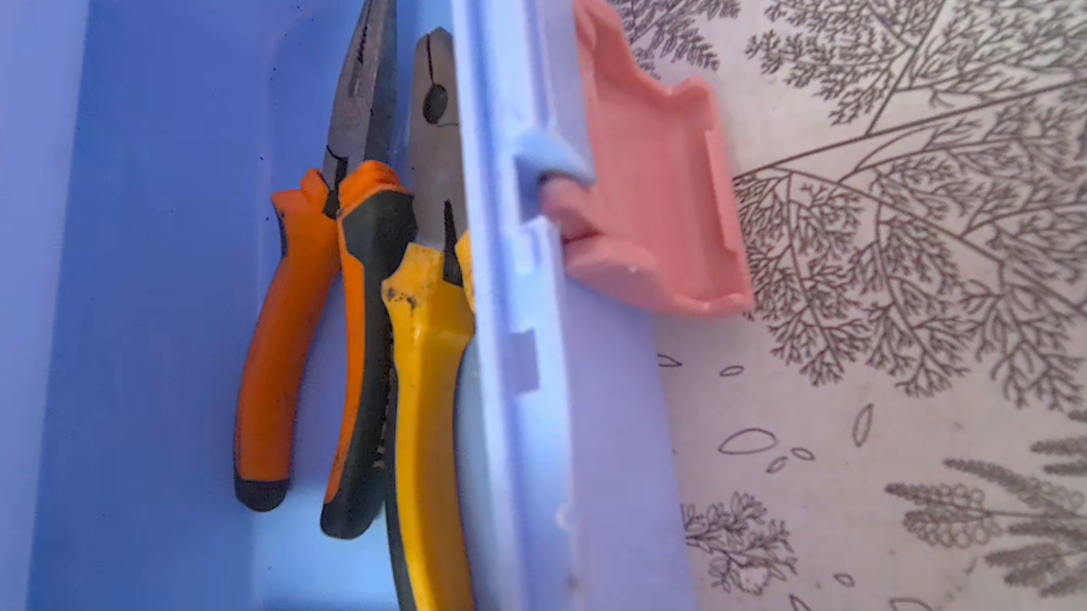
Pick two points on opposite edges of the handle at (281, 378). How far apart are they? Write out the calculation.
True size ≈ 8.9 cm
Opposite edges: (259, 510), (316, 170)
Size in pixels = √((316 − 259)² + (510 − 170)²) = 345 px
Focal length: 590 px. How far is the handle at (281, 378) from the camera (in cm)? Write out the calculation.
Distance = focal length × true size ÷ size in pixels = 590 × 8.9 ÷ 345 = 15.2 cm
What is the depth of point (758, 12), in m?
0.13
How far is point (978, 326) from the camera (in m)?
0.10
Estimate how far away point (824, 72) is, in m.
0.12
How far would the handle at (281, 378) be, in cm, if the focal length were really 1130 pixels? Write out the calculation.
Distance = focal length × true size ÷ size in pixels = 1130 × 8.9 ÷ 345 = 29.2 cm
